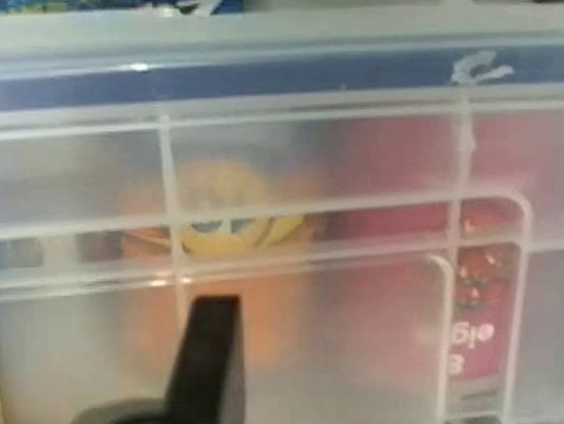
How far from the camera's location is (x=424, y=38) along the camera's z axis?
0.940ft

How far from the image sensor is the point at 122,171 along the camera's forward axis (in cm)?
29.4

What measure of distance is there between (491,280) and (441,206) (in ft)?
0.115

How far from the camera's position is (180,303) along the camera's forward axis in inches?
12.66

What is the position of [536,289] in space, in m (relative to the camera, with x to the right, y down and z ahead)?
(0.081, 0.025, 0.331)

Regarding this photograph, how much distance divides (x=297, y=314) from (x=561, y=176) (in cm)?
9.1

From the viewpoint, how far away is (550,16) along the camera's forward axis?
11.67 inches

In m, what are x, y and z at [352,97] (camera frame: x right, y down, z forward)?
(0.020, -0.032, 0.289)

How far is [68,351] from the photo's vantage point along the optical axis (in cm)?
32.6

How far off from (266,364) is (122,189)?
0.261 feet

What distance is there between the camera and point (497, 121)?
29.7 cm

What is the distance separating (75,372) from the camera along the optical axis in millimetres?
332

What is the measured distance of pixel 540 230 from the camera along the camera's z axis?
1.044ft

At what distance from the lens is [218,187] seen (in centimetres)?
30.0

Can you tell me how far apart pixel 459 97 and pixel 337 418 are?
0.123m

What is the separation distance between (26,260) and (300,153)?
8.5 cm

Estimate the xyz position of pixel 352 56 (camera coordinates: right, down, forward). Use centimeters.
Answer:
(1.9, -4.2, 28.3)

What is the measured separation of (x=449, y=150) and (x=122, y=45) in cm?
9.6
